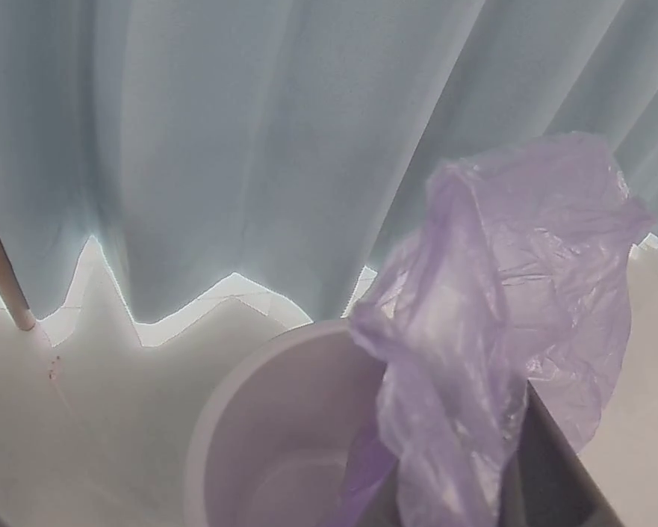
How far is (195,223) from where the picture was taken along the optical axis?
409 mm

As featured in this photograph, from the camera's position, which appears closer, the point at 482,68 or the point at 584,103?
the point at 482,68

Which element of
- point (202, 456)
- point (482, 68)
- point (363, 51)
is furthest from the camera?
point (482, 68)

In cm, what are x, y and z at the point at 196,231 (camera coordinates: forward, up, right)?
(41.9, 2.9, -13.9)

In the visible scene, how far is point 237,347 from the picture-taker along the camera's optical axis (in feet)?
1.73

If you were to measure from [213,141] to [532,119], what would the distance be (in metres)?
0.32

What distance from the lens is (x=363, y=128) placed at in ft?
1.02

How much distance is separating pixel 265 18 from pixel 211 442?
0.928ft

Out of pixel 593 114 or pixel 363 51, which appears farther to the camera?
pixel 593 114

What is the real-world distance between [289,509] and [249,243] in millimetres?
271

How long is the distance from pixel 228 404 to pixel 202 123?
0.693ft

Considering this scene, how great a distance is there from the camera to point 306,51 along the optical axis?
0.28 metres

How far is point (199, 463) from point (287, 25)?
294 mm

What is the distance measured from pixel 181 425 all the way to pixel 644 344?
2.977 feet

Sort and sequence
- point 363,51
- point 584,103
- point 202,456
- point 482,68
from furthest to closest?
point 584,103 > point 482,68 > point 363,51 > point 202,456

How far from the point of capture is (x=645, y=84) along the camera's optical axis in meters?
0.36

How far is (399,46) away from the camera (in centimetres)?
25.9

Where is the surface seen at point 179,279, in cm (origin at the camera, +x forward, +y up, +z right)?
(46.1, -2.1, -17.0)

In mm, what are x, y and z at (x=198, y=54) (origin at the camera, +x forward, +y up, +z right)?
(264, 143, -104)

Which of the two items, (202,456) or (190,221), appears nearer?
(202,456)

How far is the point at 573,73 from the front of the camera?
0.987ft

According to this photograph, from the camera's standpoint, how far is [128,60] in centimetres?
23.8

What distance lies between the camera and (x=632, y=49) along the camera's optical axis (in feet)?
1.13
